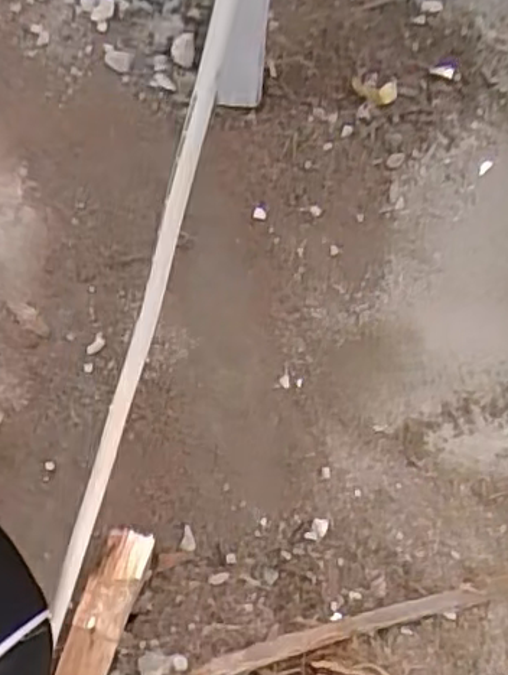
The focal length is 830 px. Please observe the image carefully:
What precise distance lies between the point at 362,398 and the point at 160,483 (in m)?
0.16

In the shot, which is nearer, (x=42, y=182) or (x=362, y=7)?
(x=42, y=182)

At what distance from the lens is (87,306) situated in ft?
2.03

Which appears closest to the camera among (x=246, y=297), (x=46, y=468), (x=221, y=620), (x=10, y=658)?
(x=10, y=658)

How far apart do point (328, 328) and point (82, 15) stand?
35.8cm

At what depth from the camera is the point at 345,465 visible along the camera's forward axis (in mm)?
571

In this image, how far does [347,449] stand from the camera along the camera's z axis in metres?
0.58

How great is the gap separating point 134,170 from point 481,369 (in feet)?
1.03

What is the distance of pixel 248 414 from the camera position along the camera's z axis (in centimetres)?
58.8

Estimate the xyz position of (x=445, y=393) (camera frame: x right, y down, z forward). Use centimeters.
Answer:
(13.7, 4.1, 60.3)

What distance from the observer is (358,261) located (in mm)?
647

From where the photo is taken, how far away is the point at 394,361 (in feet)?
2.02

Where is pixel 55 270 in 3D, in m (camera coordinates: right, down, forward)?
(-0.151, -0.050, 0.634)

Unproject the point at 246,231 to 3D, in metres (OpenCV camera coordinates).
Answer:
(-0.007, -0.080, 0.656)

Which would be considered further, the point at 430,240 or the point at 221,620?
the point at 430,240

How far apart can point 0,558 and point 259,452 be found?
0.28 metres

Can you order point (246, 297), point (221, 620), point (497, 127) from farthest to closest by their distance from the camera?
point (497, 127)
point (246, 297)
point (221, 620)

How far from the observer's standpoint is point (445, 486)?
56.0cm

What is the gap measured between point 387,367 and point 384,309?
47mm

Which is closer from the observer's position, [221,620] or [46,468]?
[221,620]

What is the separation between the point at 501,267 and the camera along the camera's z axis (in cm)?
65.4

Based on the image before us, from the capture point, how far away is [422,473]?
0.56 meters

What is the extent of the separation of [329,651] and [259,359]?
226mm
